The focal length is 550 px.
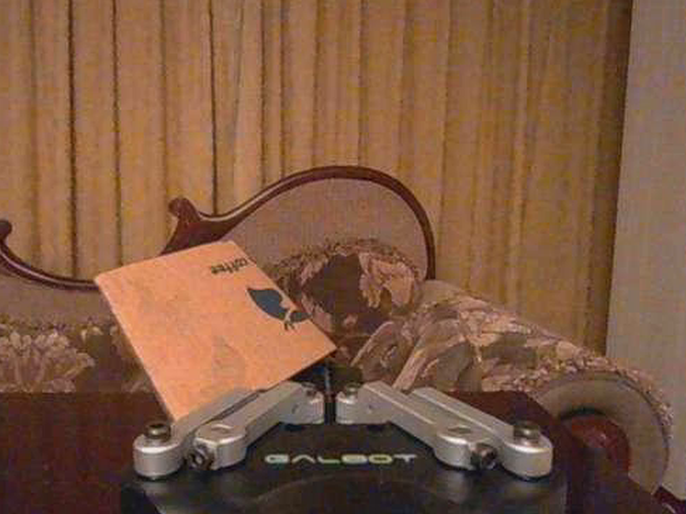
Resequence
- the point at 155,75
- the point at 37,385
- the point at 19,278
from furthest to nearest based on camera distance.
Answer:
the point at 155,75
the point at 19,278
the point at 37,385

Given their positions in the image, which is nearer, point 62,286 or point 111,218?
point 62,286

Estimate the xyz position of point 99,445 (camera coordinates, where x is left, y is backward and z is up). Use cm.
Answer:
(20.1, -43.9, -15.6)

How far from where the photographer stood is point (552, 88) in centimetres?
237.0

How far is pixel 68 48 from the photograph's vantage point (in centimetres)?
202.0

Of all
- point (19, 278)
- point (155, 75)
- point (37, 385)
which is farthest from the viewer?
point (155, 75)

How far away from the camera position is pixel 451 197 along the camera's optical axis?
236.6 centimetres

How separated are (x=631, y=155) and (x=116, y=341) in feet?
5.885

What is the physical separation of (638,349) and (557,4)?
55.83 inches

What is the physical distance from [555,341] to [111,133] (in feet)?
5.826

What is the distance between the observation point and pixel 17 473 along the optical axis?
15.31 inches

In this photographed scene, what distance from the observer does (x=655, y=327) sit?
1.862m

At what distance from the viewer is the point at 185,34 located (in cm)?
208.0

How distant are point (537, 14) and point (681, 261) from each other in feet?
3.889

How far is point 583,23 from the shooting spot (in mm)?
2355

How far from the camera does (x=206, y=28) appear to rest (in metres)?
2.089

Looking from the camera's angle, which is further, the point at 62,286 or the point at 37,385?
the point at 62,286

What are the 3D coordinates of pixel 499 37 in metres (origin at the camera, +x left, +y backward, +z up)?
(-0.641, -2.310, 0.908)

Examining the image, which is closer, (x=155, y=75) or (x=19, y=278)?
(x=19, y=278)

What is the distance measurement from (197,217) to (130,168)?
625 millimetres

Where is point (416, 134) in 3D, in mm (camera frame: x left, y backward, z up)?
(-299, -2306, 508)

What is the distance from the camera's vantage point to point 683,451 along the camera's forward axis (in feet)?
5.675

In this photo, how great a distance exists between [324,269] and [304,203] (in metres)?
0.301
